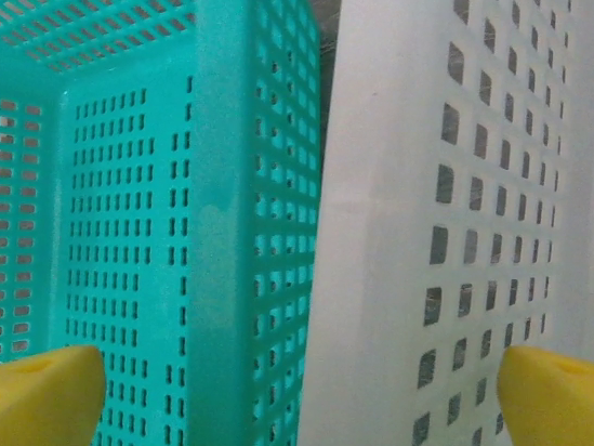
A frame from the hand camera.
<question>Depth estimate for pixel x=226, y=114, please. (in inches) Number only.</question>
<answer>3.2</answer>
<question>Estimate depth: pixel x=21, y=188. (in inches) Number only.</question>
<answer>10.6</answer>
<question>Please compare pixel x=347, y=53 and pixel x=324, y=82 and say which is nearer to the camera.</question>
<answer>pixel x=347, y=53</answer>
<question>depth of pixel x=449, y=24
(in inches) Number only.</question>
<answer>2.8</answer>
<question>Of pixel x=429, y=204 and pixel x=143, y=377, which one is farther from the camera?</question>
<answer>pixel x=143, y=377</answer>
